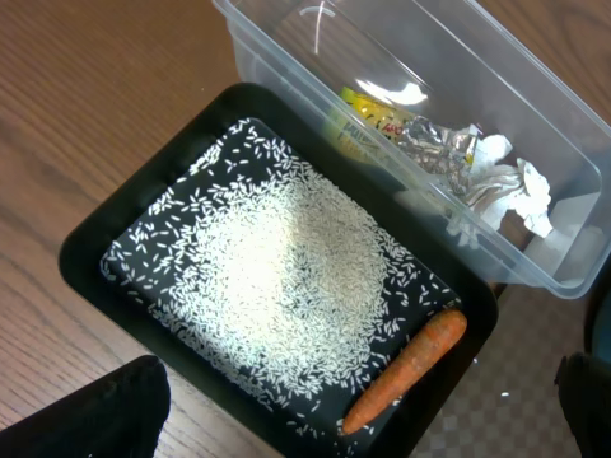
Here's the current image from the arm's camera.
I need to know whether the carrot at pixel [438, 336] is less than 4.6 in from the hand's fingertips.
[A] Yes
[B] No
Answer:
[B] No
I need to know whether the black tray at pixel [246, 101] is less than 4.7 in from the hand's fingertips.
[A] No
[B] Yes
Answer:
[A] No
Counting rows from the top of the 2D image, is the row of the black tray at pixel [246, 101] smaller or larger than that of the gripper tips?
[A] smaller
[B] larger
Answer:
[A] smaller
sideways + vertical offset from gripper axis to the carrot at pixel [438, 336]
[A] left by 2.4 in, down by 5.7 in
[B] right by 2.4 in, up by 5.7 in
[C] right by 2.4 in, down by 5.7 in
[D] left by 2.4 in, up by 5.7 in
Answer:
[C] right by 2.4 in, down by 5.7 in
